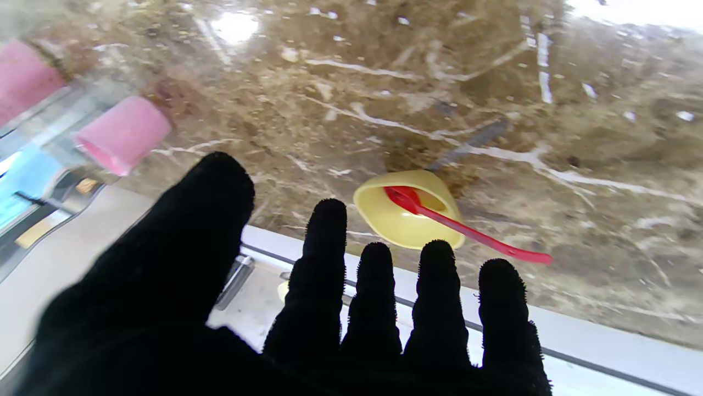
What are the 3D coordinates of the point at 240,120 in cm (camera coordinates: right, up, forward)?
(-12.1, 8.6, 31.4)

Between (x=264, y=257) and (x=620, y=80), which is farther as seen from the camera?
(x=264, y=257)

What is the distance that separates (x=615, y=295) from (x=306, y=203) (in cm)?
35.9

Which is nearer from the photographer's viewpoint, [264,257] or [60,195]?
[264,257]

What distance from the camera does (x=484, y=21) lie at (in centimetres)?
16.2

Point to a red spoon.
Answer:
[462, 230]

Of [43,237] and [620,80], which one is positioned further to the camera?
[43,237]

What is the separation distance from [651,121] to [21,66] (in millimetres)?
627

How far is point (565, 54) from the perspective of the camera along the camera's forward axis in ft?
0.523

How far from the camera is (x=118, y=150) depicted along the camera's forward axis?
331mm

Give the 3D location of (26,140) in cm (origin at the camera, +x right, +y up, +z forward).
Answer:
(-75.3, 14.1, 67.2)

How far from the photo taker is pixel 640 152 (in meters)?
0.185

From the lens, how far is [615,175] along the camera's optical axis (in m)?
0.203

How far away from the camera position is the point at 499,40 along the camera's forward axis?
16.7 centimetres

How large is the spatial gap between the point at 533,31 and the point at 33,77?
1.786 ft

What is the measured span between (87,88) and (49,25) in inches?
3.53

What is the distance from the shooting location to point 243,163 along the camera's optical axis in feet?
1.252

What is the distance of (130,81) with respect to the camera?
333 millimetres
